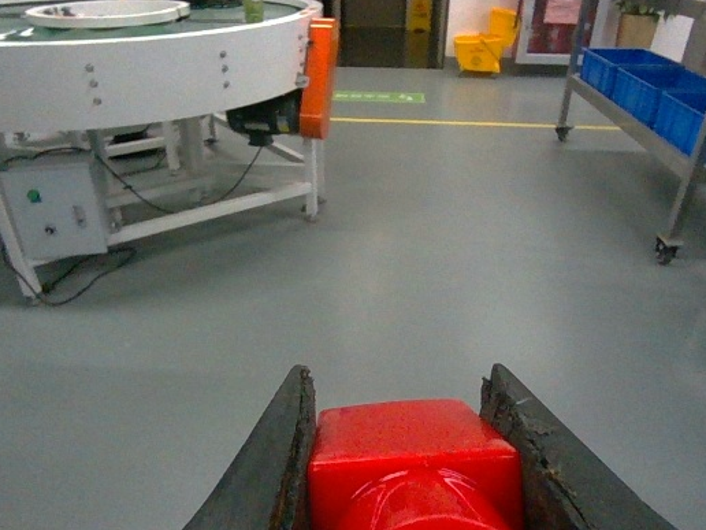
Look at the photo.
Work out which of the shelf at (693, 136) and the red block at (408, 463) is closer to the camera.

The red block

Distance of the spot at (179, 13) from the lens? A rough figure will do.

219 centimeters

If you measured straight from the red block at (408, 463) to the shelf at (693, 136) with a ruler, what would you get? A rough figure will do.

237 centimeters

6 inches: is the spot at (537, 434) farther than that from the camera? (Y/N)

N

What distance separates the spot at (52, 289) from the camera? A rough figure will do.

197 centimeters

